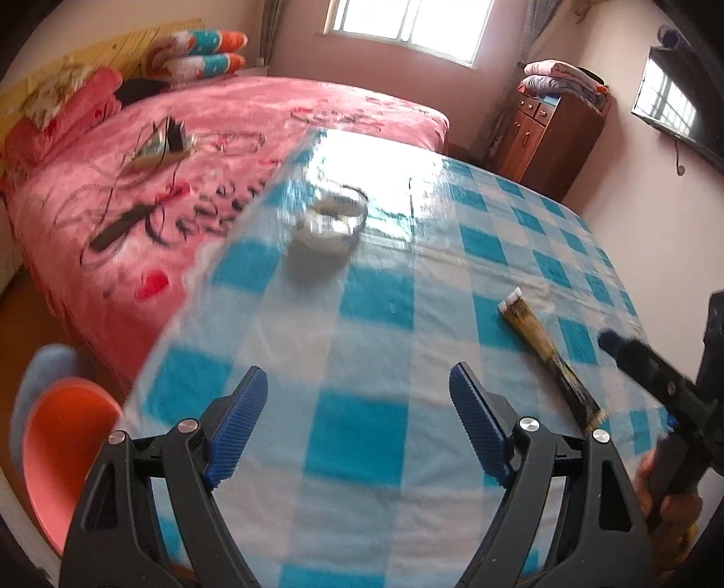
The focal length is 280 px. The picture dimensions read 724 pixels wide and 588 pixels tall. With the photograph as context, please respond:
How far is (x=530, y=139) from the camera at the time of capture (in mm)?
1244

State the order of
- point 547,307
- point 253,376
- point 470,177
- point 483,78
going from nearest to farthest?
point 253,376 → point 547,307 → point 470,177 → point 483,78

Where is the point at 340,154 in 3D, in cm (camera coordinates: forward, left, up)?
(37.9, 2.7, 21.2)

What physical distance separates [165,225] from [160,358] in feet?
1.01

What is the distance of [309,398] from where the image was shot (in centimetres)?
15.7

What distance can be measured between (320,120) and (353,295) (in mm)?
756

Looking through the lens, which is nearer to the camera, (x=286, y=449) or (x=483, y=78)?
(x=286, y=449)

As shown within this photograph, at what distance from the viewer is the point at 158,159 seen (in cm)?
47.9

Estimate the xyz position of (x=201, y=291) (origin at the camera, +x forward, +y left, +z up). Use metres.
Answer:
(0.196, 0.124, 0.003)

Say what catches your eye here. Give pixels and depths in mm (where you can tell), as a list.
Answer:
- pink bed (203,149): 546 mm
- wooden cabinet (548,135): 1044 mm
- crumpled clear plastic bottle (327,222)
- orange plastic basin (63,457)

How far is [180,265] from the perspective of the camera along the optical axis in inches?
12.08

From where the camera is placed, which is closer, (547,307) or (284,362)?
(284,362)

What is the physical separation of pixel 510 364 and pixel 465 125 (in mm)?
2601

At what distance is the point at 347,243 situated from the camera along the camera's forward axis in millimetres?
235

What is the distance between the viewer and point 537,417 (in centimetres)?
16.9

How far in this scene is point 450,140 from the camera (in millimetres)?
2207

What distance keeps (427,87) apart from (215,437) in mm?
2733

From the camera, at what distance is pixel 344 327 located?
194 mm
